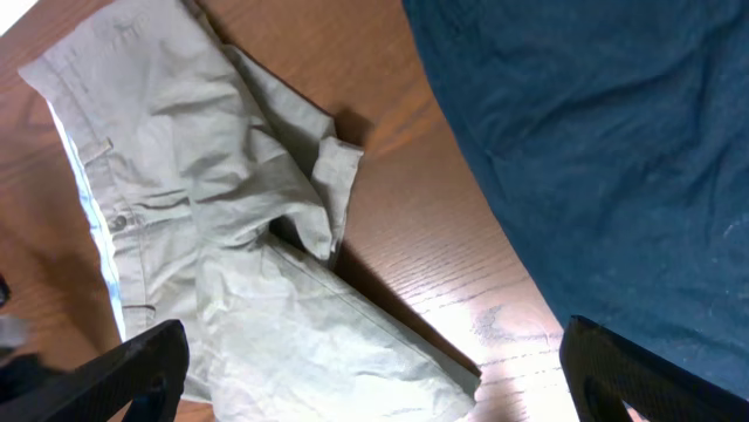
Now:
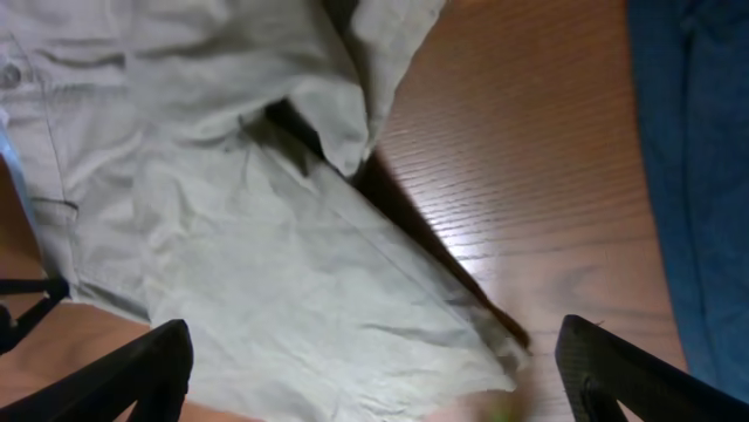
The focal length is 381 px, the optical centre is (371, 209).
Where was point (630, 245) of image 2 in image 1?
[517, 285]
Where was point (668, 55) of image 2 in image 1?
[488, 169]
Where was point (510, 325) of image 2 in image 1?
[461, 360]
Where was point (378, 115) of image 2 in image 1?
[337, 225]
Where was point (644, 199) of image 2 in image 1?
[513, 253]
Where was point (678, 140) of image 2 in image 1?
[514, 213]
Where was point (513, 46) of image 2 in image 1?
[407, 176]
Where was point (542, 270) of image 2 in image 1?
[467, 313]
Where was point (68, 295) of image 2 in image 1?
hidden
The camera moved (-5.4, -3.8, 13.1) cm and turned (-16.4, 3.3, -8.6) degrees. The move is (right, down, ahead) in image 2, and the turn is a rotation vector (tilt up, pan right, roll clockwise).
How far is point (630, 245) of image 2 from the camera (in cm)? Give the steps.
Match in image 1: (517, 285)
Lens distortion: small
Corrected for the turn = (517, 285) rotated by (16.4, -3.3, 8.6) degrees = (485, 193)
Disparity in x = 485 - 630 = -145 px
Pixels from centre = 485 - 371 = 114 px
Depth = (focal length · move right - pixels from centre · move ahead) / disparity = (381 · (-5.4) - 114 · 13.1) / (-145) = (-2057.4 - 1493.4) / (-145) = -3550.8 / (-145) = 24.5 cm
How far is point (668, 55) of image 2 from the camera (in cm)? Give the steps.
Match in image 1: (488, 169)
Lens distortion: small
Corrected for the turn = (488, 169) rotated by (16.4, -3.3, 8.6) degrees = (485, 72)
Disparity in x = 485 - 668 = -183 px
Pixels from centre = 485 - 371 = 114 px
Depth = (focal length · move right - pixels from centre · move ahead) / disparity = (381 · (-5.4) - 114 · 13.1) / (-183) = (-2057.4 - 1493.4) / (-183) = -3550.8 / (-183) = 19.4 cm
